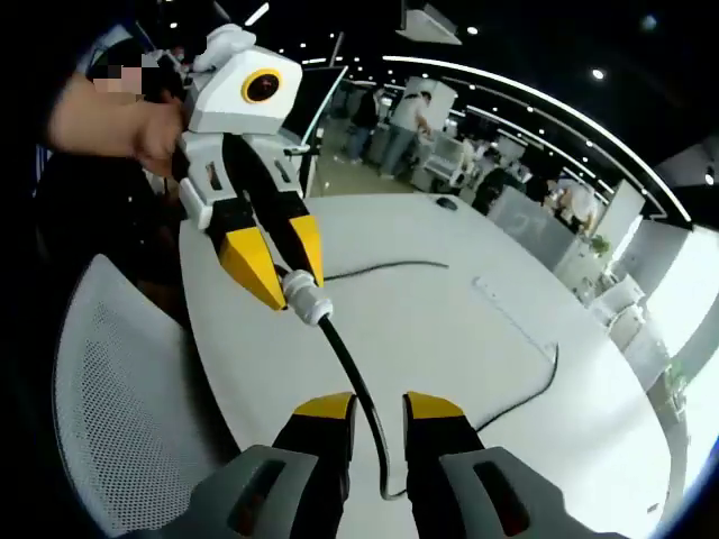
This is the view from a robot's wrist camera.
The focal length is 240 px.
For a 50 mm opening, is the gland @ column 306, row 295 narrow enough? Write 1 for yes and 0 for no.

1

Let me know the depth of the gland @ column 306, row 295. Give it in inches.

5

